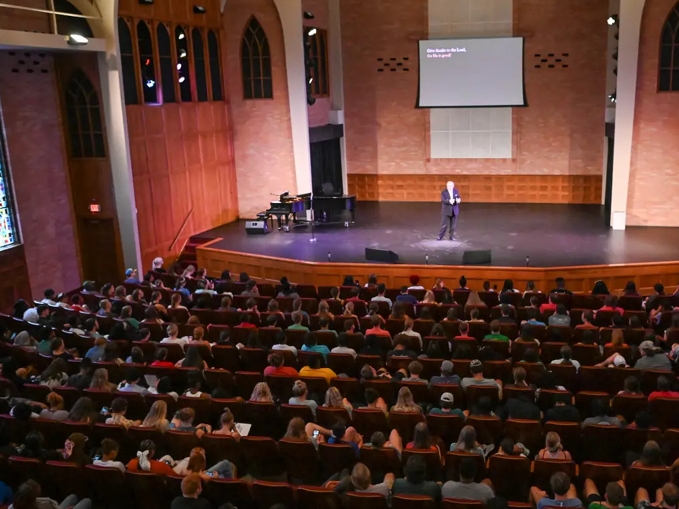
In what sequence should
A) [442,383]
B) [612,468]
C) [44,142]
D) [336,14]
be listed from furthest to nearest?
[336,14] > [44,142] > [442,383] > [612,468]

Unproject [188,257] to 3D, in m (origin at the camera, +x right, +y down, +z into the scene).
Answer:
(-3.37, 0.06, 15.30)

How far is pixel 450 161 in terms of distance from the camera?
769 inches

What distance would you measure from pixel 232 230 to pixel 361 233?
323 cm

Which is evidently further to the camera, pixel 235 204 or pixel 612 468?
pixel 235 204

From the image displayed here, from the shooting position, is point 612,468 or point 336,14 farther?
point 336,14

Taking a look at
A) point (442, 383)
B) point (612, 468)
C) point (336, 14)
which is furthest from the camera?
point (336, 14)

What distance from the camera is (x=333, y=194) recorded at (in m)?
17.9

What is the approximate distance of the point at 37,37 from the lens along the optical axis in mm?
11030

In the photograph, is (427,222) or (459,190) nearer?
(427,222)

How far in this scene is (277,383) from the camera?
23.2 ft

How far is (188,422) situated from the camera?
6.00 meters

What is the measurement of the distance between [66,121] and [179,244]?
11.7 ft

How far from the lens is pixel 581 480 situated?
17.5ft

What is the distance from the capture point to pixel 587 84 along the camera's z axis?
58.8 feet

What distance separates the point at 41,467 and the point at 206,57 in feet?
41.3

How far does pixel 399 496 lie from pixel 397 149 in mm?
15823

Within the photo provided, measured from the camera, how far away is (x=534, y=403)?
6.40 metres

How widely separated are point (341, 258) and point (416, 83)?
26.5 ft

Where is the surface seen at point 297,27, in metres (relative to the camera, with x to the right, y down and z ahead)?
(-1.02, -5.56, 16.39)

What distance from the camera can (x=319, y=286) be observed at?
1095cm

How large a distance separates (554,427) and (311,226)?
11.0 metres

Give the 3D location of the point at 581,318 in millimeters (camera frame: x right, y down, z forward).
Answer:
(3394, 906, 9332)
